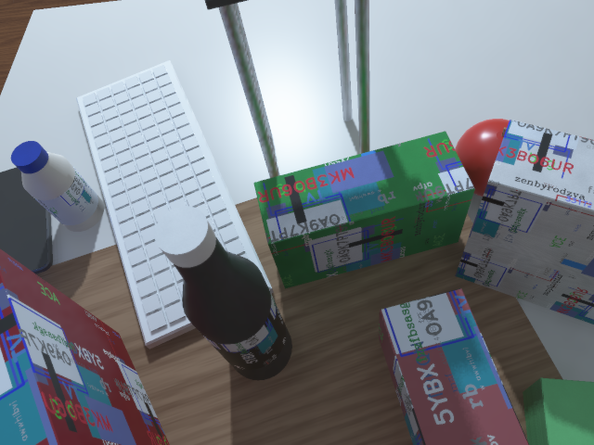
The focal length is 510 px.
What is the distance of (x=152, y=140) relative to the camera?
59.9 cm

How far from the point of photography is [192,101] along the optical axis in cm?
64.8

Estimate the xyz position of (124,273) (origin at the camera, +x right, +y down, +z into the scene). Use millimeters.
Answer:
(-180, 54, 536)

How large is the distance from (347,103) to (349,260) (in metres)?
0.19

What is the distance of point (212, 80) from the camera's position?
66.2 centimetres

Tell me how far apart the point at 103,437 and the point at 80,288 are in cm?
24.6

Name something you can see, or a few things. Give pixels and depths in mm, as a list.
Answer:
- box (365,209): 425 mm
- keyboard (152,180): 574 mm
- bottle (58,186): 506 mm

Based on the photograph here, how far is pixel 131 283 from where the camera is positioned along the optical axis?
513 millimetres

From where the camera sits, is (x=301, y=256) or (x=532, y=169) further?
(x=301, y=256)

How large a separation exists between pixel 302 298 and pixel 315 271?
0.03m

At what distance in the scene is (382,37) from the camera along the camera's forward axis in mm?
661

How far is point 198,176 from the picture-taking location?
565 mm

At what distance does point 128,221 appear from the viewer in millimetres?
547

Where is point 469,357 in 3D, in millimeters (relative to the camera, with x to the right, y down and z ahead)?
(127, 99, 378)

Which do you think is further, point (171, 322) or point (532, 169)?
point (171, 322)

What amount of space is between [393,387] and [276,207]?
7.36 inches

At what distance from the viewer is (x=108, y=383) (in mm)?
388

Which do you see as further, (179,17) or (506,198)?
(179,17)
